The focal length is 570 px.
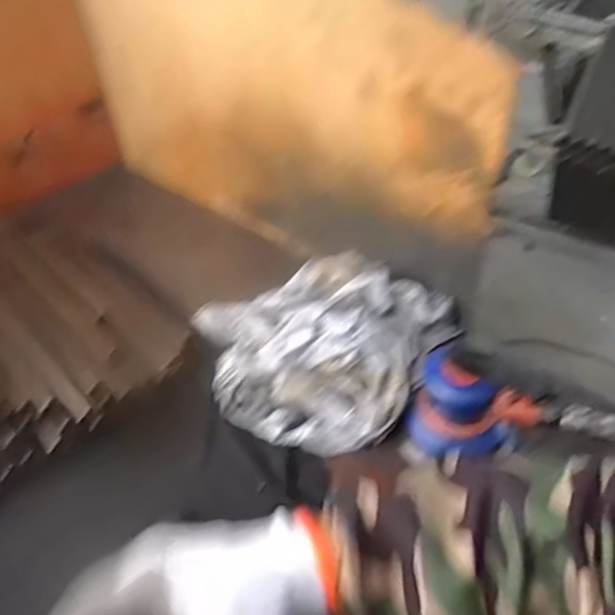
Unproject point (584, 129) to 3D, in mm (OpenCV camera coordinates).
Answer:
(714, -458, 1464)

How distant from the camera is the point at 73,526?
1.623ft

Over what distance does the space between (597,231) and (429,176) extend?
104.8 cm

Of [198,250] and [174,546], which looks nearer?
[174,546]

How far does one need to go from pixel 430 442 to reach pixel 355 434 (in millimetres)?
70

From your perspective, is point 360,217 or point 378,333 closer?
point 378,333

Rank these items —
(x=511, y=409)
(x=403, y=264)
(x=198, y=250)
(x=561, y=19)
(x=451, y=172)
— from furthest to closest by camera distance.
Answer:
1. (x=561, y=19)
2. (x=198, y=250)
3. (x=403, y=264)
4. (x=451, y=172)
5. (x=511, y=409)

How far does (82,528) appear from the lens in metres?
0.49

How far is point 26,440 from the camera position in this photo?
0.53m

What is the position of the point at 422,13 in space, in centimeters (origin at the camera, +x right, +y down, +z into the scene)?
(9.8, -25.1, 48.4)

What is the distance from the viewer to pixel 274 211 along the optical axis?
0.80 m

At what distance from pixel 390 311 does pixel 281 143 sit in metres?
0.26

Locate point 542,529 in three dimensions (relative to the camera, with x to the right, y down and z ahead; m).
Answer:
(0.131, 0.124, 0.316)

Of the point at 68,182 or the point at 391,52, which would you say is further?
the point at 68,182

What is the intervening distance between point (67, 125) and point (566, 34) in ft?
3.92

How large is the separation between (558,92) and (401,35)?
4.337 ft

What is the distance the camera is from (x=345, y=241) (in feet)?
2.39

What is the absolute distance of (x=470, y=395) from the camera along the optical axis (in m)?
0.50

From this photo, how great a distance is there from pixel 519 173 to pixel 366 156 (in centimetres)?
184.3

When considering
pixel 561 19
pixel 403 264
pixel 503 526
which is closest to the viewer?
pixel 503 526

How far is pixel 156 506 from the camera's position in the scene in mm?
506

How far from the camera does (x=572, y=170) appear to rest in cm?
123.4

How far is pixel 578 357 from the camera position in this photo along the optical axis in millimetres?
1522
